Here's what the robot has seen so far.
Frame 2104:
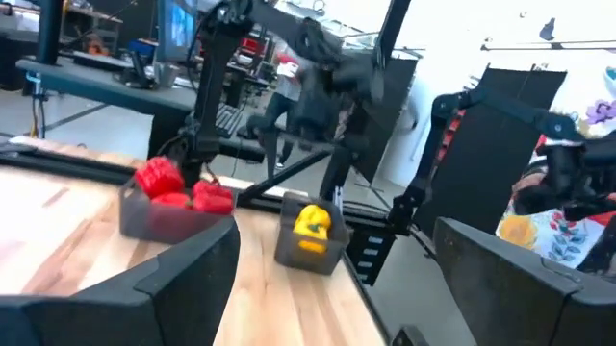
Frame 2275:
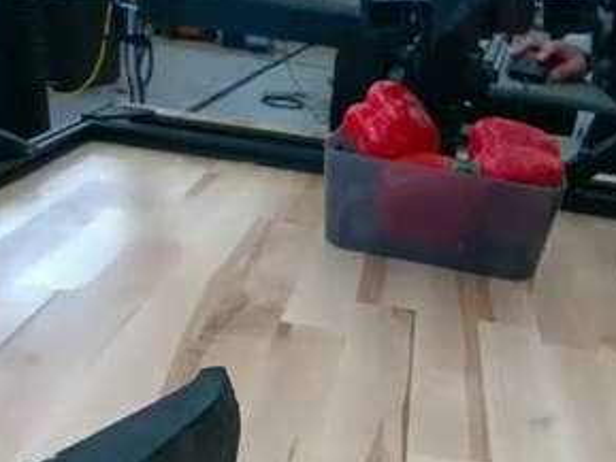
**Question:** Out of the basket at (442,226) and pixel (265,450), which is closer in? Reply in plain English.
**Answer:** Of the basket at (442,226) and pixel (265,450), the camera is closer to pixel (265,450).

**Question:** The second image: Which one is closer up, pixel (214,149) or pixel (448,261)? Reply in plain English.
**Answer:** The nearer to the camera, of pixel (214,149) and pixel (448,261), is pixel (448,261).

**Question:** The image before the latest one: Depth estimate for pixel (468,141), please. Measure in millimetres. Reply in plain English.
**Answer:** Seen from the camera, pixel (468,141) lies at a depth of 3009 mm.

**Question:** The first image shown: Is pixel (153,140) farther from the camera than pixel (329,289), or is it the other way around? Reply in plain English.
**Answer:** Given pixel (153,140) and pixel (329,289), the farther one from the lens is pixel (153,140).

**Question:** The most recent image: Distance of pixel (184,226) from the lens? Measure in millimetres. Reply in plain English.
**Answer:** In camera coordinates, pixel (184,226) has a depth of 585 mm.

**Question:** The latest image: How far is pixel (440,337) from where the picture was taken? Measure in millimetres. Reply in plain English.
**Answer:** Measured from the camera, pixel (440,337) is 452 mm away.

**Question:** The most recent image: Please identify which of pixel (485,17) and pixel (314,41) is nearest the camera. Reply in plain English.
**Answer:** Comparing pixel (485,17) and pixel (314,41), the smaller distance from the camera belongs to pixel (485,17).

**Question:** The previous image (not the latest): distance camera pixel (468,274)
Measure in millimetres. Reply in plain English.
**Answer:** The camera sees pixel (468,274) at a depth of 86 mm.

